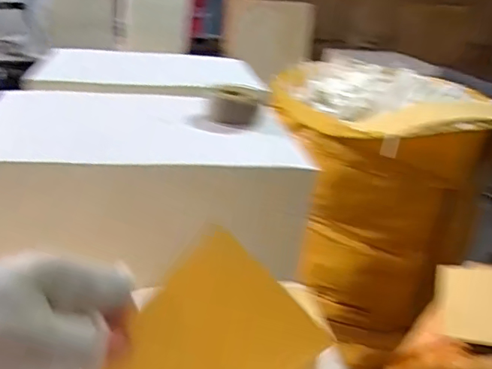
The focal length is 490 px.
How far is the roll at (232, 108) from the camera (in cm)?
63.9
